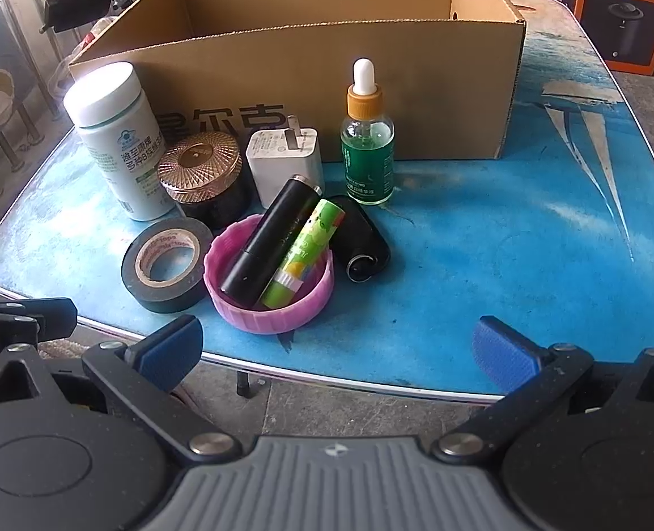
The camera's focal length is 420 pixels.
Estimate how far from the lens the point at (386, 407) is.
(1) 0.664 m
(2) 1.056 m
1

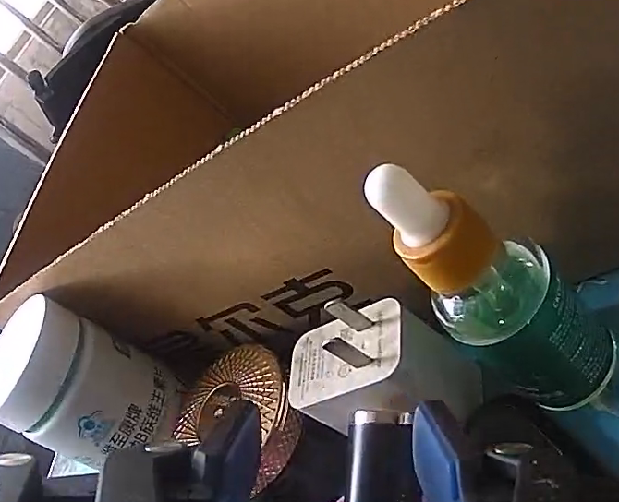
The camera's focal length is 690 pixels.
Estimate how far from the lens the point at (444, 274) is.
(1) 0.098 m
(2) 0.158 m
2

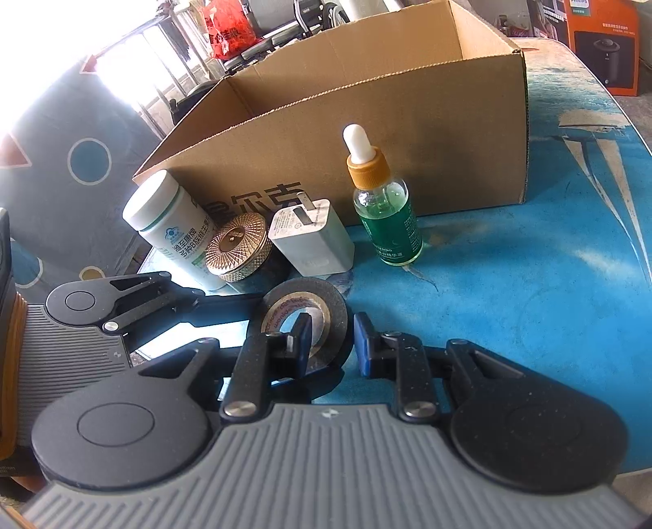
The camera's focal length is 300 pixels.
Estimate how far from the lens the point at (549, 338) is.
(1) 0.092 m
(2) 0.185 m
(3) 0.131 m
3

